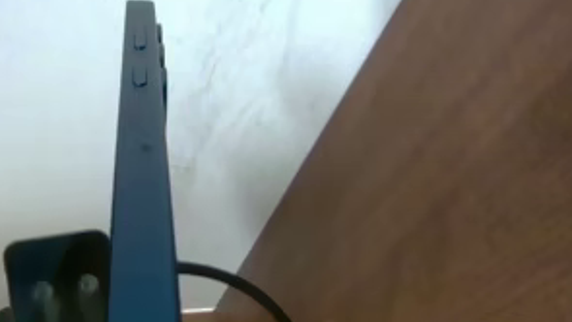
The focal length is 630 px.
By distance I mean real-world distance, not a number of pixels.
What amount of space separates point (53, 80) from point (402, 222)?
30.4cm

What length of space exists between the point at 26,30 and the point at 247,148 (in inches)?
10.37

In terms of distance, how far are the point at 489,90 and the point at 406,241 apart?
0.14 meters

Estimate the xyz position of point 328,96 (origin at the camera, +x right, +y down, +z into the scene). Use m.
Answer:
(0.036, -0.060, 0.603)

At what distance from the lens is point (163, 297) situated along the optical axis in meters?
0.09

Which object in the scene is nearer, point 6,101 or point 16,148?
point 6,101

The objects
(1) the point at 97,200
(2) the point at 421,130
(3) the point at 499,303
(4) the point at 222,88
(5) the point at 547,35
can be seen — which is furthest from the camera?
(1) the point at 97,200

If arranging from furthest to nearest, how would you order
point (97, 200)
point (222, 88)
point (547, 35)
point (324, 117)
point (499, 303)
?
1. point (97, 200)
2. point (324, 117)
3. point (222, 88)
4. point (499, 303)
5. point (547, 35)

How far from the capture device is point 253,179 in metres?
0.70

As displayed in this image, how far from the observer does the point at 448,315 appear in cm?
46.5

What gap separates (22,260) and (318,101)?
1.327ft

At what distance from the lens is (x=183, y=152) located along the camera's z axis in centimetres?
62.8

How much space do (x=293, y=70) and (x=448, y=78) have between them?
143 millimetres

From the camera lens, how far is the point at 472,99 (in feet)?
1.45

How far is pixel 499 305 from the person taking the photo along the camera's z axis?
419mm

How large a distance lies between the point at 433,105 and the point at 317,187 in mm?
206

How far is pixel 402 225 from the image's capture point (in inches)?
20.45

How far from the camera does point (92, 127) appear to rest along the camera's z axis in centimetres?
56.4

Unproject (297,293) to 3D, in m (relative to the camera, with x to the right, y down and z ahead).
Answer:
(0.009, 0.145, 0.703)

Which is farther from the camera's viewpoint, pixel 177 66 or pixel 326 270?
pixel 326 270

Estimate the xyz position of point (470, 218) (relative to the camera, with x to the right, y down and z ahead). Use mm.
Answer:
(116, 38, 444)

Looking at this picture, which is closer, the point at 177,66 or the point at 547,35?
the point at 547,35

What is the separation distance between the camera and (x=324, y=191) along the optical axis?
2.112ft
